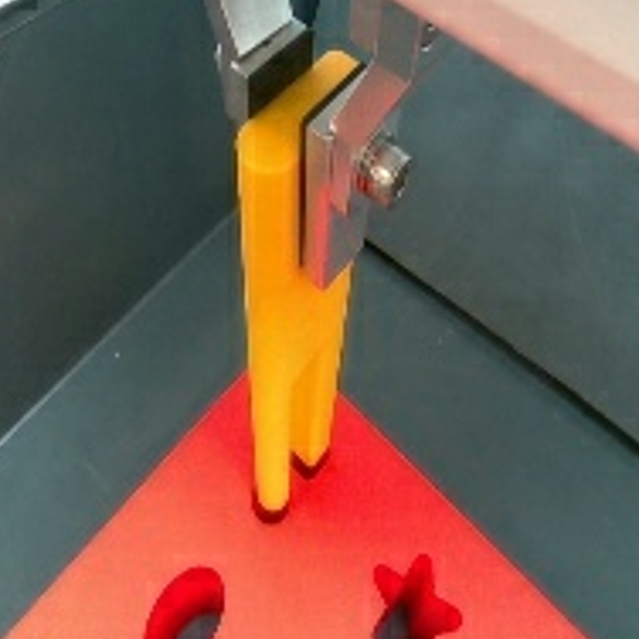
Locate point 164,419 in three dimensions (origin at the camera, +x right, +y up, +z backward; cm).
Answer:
(-9.3, -4.5, -30.9)

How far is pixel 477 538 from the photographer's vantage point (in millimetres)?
239

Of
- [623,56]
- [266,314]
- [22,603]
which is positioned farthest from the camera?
[22,603]

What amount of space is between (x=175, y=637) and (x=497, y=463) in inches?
7.56

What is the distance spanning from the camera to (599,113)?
7.0 centimetres

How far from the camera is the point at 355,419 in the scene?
26.4 centimetres

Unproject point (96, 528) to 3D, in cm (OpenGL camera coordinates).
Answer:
(-12.0, -8.5, -27.4)

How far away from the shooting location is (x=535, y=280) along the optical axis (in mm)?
340

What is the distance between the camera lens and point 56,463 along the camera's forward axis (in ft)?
0.949

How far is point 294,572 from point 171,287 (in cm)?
19.1

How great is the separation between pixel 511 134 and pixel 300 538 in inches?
9.13

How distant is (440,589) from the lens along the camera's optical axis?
0.743ft

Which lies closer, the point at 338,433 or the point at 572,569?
the point at 338,433

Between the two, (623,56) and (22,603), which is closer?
(623,56)

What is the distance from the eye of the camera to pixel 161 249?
14.01 inches

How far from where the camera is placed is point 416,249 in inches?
14.68

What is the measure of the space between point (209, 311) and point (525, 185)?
20.9cm

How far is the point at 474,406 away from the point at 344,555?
0.451ft

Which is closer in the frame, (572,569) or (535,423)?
(572,569)

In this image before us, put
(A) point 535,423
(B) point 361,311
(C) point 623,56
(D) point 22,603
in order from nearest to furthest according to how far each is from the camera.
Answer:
(C) point 623,56, (D) point 22,603, (A) point 535,423, (B) point 361,311

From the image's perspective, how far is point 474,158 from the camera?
13.91 inches

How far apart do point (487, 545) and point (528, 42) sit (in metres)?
0.201

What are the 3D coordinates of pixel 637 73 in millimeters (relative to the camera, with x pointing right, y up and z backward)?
(37, 22, -66)
